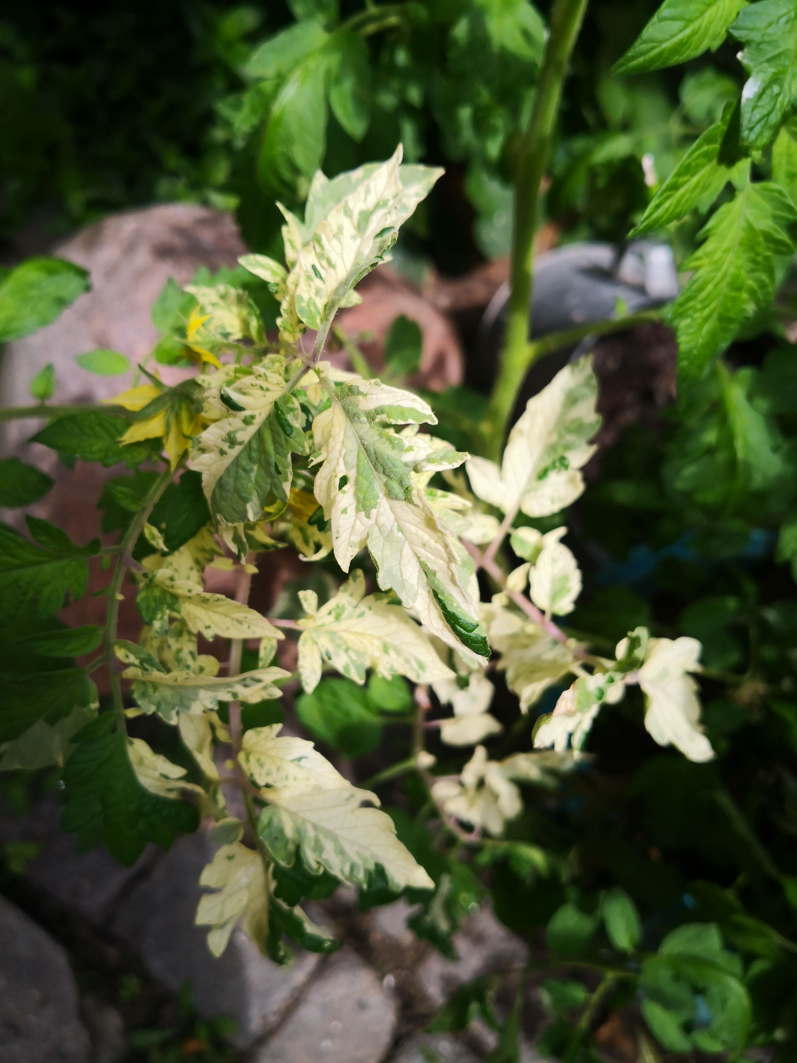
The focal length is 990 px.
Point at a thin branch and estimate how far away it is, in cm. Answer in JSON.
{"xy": [120, 579], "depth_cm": 28.4}
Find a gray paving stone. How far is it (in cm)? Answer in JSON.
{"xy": [191, 955], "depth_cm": 60.9}
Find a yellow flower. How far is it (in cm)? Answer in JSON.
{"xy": [161, 419], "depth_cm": 29.6}
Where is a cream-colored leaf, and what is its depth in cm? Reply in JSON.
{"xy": [391, 508], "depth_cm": 24.6}
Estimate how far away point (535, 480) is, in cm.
34.3
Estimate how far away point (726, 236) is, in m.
0.31
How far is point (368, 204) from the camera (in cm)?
26.4
